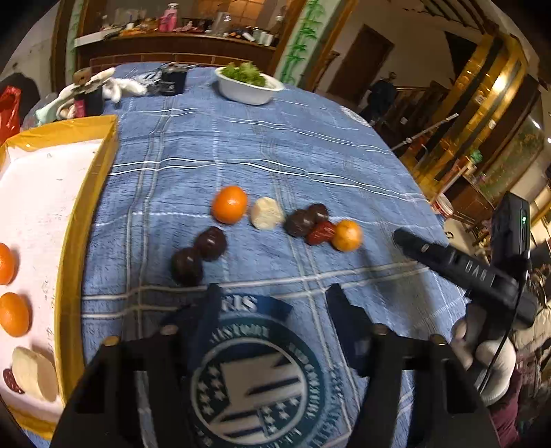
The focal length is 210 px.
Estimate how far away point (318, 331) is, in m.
0.162
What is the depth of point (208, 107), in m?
0.314
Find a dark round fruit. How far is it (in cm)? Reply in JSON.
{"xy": [211, 243], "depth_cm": 15.5}
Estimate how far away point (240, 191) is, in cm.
18.1
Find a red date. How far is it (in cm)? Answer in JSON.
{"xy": [324, 231], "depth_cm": 20.5}
